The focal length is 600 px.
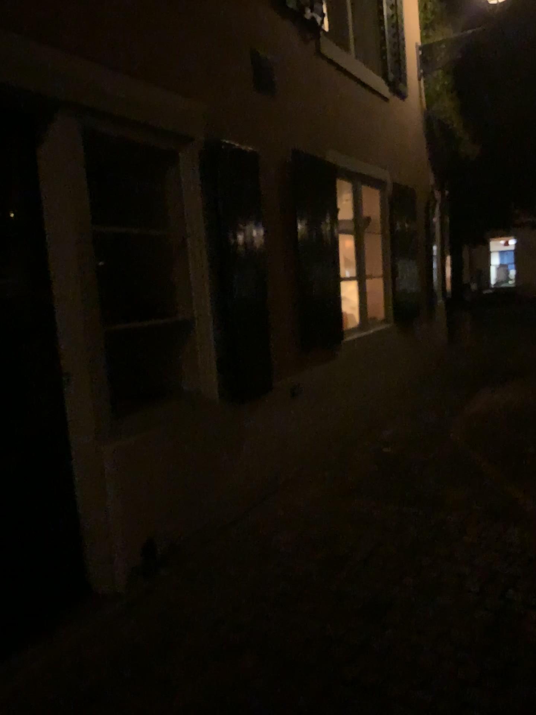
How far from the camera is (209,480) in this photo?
344cm

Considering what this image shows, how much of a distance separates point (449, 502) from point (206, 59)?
3.00m

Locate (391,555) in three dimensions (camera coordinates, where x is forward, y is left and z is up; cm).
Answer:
(309, -64, -106)

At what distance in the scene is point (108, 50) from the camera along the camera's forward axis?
2.79 metres

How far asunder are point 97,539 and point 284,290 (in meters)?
2.17

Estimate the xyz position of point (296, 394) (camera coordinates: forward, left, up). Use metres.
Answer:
(4.41, -0.21, -0.32)

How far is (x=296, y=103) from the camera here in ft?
15.1

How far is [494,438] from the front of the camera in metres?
4.72

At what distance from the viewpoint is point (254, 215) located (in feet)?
11.9

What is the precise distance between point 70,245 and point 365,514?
7.37 ft

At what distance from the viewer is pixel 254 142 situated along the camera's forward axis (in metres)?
3.97

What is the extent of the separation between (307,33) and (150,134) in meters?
2.48

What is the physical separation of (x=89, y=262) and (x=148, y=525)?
51.0 inches

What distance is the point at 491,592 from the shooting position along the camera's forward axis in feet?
8.93

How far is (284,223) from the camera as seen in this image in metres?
4.31

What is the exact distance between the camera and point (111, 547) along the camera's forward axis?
112 inches

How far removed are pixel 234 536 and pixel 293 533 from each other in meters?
0.33

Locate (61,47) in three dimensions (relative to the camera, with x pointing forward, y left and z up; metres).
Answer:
(2.55, 0.87, 1.28)
